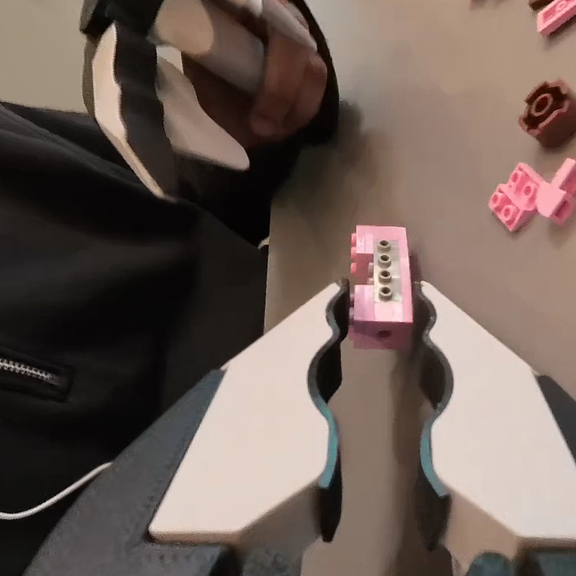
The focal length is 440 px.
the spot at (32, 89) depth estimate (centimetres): 379.8
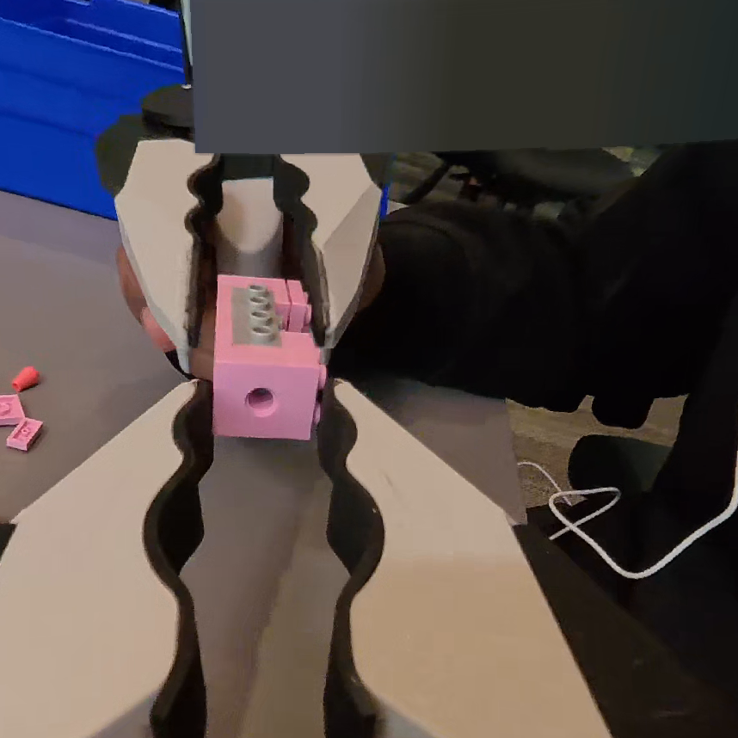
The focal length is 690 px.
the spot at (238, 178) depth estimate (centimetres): 24.8
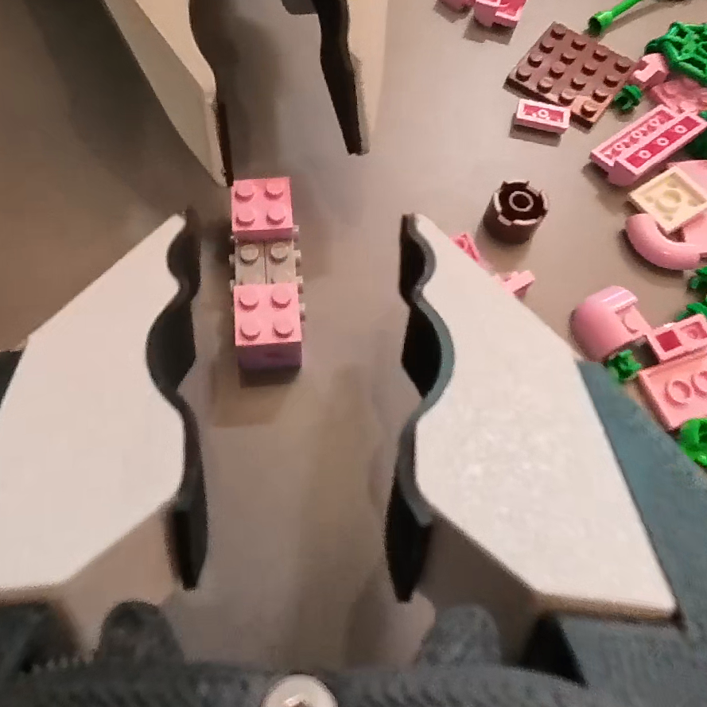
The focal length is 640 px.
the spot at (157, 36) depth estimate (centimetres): 13.5
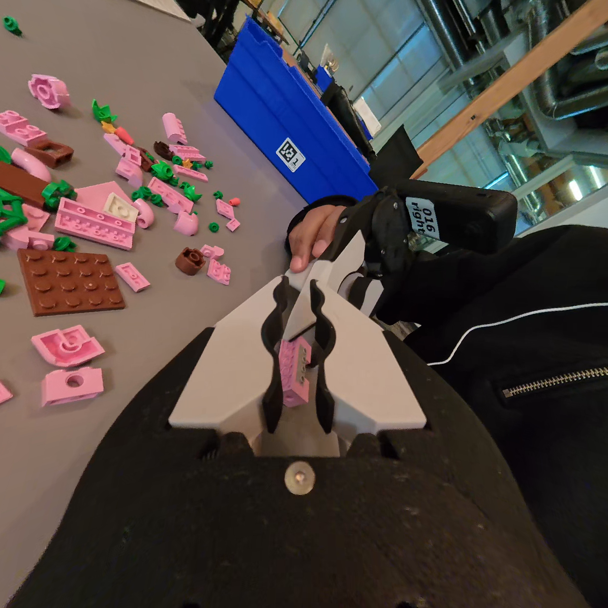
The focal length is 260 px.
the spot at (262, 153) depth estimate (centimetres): 41.1
